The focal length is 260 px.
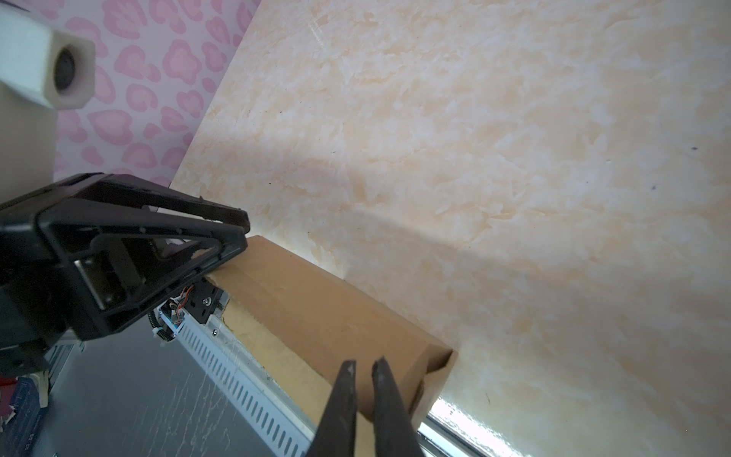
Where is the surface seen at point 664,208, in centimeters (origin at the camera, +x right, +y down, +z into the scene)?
(25.8, -1.7, 21.8)

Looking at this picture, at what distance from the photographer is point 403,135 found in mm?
354

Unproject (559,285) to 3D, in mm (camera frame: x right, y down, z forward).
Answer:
(181, 48, 235)

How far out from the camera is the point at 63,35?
112 mm

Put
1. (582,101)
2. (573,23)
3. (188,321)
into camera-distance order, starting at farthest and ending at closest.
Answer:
(188,321) > (573,23) > (582,101)

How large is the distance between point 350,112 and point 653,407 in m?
0.44

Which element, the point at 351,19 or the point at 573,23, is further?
the point at 351,19

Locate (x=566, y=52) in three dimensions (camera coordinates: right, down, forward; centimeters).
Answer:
(23.1, -18.6, 28.9)

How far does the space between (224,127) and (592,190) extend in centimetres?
63.9

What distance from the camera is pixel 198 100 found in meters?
0.68

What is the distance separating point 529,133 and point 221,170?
53.3 cm

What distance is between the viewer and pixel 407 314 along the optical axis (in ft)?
0.94

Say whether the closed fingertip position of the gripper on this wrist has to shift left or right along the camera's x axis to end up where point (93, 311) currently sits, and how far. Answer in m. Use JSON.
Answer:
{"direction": "left", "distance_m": 0.135}

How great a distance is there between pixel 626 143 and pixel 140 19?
87.2cm

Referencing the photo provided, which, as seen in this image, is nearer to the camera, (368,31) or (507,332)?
(507,332)

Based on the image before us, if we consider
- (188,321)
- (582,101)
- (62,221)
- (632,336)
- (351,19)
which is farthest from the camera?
(351,19)

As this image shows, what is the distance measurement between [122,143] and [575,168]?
2.766ft

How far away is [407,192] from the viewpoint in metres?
0.33

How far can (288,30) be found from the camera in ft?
1.84

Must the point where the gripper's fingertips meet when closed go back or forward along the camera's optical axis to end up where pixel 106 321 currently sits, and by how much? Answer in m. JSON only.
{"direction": "forward", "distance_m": 0.037}

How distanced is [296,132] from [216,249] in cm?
35.0

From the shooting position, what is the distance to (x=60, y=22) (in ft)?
1.56

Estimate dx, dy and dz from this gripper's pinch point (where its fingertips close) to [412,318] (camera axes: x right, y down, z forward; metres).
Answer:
(0.054, 0.041, 0.188)

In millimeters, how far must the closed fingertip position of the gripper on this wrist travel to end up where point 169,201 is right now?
153

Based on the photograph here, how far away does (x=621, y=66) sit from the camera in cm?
26.1

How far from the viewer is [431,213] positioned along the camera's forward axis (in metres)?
0.31

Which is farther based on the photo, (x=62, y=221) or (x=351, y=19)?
(x=351, y=19)
